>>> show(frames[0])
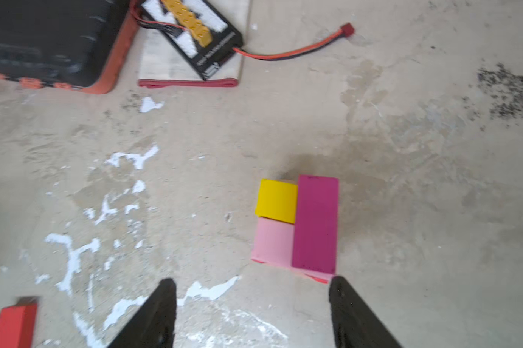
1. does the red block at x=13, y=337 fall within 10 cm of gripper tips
nope
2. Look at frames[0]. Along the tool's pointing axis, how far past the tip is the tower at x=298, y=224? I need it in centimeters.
7.4 cm
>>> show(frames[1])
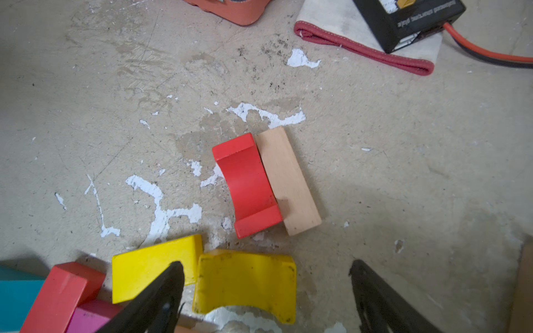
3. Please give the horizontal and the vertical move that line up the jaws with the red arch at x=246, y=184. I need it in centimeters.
left: 1.3 cm, up: 1.2 cm
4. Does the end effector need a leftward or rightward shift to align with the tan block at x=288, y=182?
right
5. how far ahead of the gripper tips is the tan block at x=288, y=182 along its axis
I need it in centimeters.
5.8 cm
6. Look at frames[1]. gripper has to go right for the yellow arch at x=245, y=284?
nope
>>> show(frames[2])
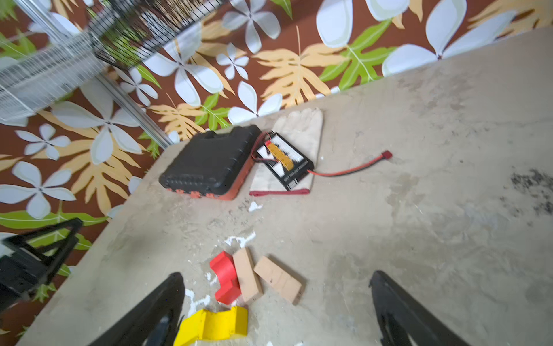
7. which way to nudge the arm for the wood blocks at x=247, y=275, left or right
left
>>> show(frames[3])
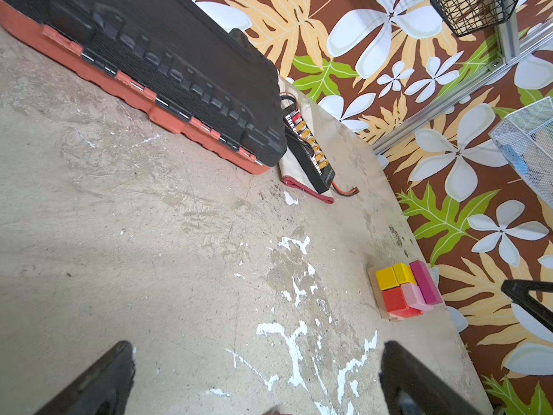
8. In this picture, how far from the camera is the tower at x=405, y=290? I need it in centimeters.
37.3 cm
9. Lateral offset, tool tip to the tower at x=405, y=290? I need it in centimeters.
right: 22.2 cm
